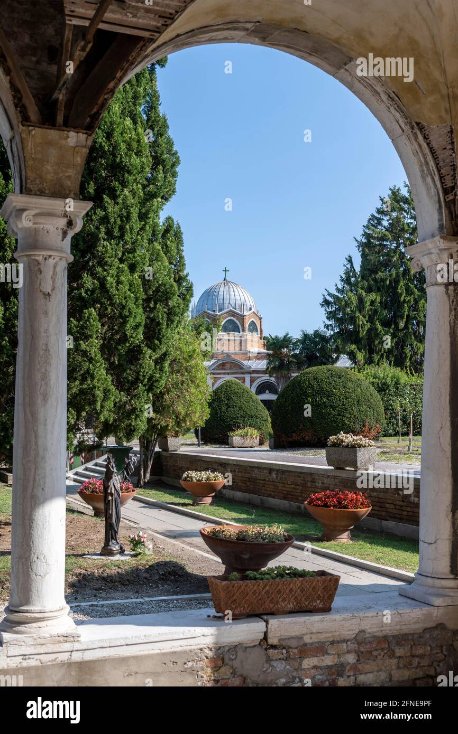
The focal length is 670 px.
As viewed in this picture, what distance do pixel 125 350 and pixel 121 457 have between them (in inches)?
175

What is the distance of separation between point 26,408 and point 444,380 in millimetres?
2978

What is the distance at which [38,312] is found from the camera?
4.00 m

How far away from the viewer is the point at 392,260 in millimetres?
37094

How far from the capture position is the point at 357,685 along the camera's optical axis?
4.38m

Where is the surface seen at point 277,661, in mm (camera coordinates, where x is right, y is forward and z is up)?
(307, 4195, -1854)

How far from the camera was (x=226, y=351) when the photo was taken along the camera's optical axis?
192ft

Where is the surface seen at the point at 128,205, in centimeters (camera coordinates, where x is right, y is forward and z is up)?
(-184, 1220, 296)

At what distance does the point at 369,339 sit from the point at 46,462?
33.8 metres

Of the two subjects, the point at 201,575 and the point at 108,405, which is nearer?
the point at 201,575

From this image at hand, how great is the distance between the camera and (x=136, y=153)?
40.8 ft

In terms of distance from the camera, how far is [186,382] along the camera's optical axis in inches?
639

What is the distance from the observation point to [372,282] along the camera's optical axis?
3697 cm

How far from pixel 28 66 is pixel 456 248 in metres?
3.27

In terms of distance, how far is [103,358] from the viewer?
41.4 feet

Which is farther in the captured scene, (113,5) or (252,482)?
(252,482)

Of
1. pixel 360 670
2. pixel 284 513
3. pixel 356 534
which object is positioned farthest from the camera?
pixel 284 513

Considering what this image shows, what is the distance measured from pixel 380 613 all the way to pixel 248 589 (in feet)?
3.18

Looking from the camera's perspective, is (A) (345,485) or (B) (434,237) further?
(A) (345,485)

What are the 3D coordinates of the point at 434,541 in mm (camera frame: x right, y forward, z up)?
(1505, 4883, -1277)

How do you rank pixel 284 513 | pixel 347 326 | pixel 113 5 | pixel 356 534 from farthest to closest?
pixel 347 326 → pixel 284 513 → pixel 356 534 → pixel 113 5

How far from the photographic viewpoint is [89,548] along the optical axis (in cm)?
890
